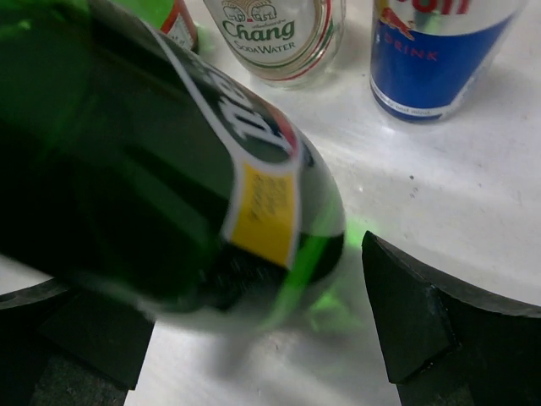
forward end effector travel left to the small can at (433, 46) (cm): 3.6
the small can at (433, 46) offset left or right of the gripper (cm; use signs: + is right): 6.0
